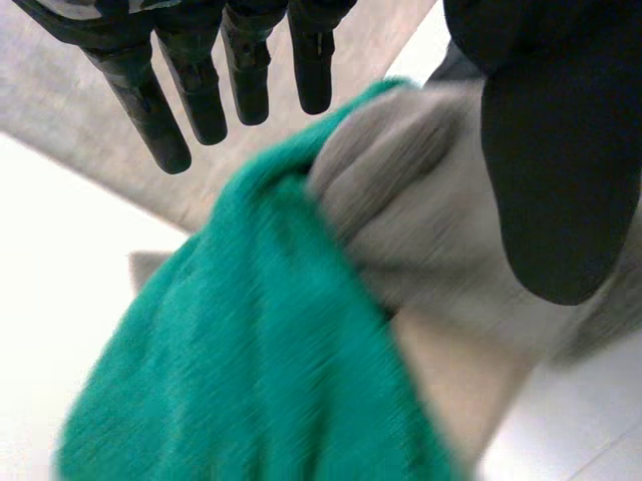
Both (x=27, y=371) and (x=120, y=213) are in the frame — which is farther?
(x=120, y=213)

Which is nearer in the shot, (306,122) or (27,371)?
(27,371)

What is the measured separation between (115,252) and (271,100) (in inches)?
12.39

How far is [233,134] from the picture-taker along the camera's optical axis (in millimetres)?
591

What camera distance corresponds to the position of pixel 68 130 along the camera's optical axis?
0.555m

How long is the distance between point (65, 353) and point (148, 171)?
0.903 feet

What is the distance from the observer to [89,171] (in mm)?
582

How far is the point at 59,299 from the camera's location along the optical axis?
517 mm

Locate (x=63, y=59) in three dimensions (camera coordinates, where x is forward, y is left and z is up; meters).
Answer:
(0.520, 0.344, 0.246)

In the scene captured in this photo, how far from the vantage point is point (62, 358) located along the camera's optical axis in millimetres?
500

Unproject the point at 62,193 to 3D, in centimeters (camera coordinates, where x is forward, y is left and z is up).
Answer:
(55.7, 37.0, 7.2)

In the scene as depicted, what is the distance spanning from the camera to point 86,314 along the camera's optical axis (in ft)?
1.727

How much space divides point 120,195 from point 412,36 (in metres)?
0.499

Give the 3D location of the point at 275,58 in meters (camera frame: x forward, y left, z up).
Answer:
(0.558, 0.066, 0.264)

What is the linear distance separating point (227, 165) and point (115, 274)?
0.738ft

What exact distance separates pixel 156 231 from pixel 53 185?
151 millimetres

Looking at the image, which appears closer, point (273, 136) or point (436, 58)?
point (436, 58)

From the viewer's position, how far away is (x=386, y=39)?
569mm

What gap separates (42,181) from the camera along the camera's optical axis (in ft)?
1.801

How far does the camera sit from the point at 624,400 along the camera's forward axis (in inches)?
4.91

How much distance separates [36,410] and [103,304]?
0.144m
